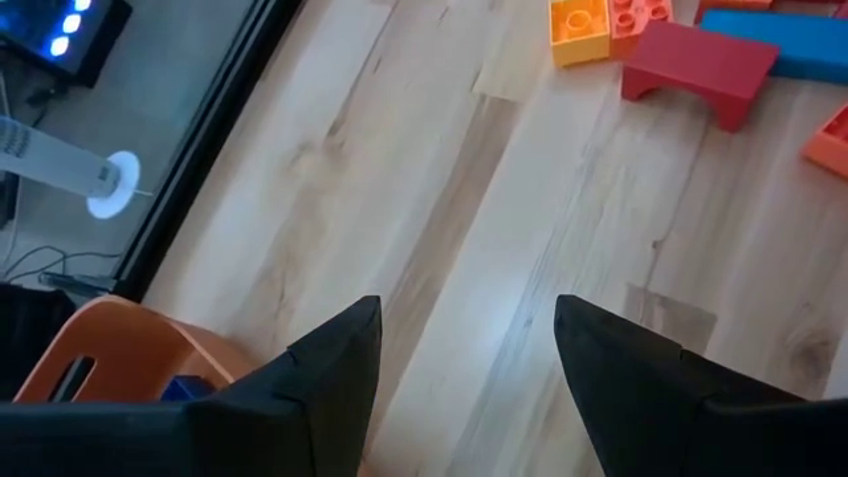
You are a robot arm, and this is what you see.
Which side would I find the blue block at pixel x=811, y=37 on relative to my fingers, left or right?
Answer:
right
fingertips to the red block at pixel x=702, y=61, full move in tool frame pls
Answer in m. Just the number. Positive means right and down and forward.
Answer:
[+0.121, -0.067, +0.124]
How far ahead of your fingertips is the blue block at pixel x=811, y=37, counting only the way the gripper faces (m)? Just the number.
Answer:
0.126
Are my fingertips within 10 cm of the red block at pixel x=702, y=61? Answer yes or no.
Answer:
No
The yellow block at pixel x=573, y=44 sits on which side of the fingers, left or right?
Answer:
right
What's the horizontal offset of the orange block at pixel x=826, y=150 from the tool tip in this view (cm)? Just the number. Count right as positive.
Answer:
+16.5
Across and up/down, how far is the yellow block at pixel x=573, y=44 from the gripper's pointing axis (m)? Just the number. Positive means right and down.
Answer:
[+0.071, -0.078]
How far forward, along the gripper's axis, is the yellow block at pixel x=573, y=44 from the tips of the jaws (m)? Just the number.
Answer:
0.167
